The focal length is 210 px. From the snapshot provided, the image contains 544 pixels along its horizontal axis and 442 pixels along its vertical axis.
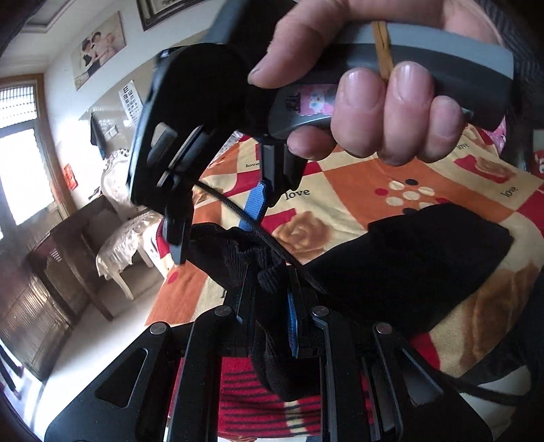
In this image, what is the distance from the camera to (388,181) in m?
0.40

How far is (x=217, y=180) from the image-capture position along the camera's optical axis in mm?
787

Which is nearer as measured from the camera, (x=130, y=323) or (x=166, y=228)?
(x=166, y=228)

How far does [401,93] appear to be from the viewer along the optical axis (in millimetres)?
49

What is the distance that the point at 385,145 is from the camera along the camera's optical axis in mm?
67

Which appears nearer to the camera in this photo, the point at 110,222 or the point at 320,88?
the point at 320,88

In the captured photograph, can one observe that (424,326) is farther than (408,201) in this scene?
No

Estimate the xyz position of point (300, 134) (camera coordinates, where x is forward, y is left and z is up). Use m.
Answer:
(0.083, -0.013, 0.037)

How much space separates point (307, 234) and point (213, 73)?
0.30 m

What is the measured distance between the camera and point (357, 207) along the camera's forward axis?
0.37m

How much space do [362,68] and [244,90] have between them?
0.06 m

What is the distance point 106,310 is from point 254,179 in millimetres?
1444

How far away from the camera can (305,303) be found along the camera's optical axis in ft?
0.26

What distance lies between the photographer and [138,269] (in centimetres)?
166.0

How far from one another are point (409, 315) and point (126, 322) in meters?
1.55

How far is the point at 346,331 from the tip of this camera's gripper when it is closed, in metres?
0.07

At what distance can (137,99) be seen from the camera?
1258 millimetres

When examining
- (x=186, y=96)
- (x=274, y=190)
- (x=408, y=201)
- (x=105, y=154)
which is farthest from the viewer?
(x=105, y=154)

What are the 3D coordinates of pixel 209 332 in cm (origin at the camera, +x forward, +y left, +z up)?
(6.2, 2.0, -3.7)

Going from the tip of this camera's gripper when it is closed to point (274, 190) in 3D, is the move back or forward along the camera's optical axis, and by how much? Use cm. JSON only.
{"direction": "forward", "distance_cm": 4.5}

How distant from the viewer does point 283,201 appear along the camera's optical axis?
457 mm

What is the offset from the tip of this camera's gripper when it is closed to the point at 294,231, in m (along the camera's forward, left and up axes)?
(0.238, -0.045, 0.018)

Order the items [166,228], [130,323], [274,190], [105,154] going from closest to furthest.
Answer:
[166,228] → [274,190] → [130,323] → [105,154]

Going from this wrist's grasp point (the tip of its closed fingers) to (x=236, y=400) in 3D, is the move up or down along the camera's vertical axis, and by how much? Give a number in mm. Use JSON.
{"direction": "down", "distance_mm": 130}

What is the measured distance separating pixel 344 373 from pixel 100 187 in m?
1.92

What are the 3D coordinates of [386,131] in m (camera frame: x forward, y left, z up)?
(0.061, -0.042, 0.033)

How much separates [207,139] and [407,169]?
47.8 centimetres
